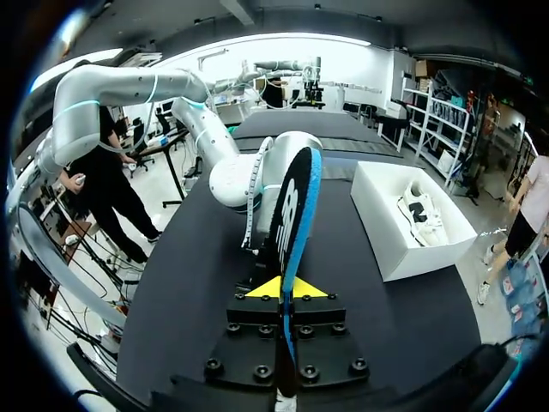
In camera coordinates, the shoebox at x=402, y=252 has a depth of 31 cm.
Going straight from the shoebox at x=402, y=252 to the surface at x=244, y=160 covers 36 cm.
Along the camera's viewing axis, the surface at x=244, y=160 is 32 cm out.
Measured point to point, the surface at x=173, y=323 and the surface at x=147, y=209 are 228 cm apart.
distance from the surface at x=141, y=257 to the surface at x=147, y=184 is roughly 190 cm
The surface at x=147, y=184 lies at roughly 240 cm from the camera.
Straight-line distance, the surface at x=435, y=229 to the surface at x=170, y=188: 289 cm.
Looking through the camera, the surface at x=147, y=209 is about 189 cm away.
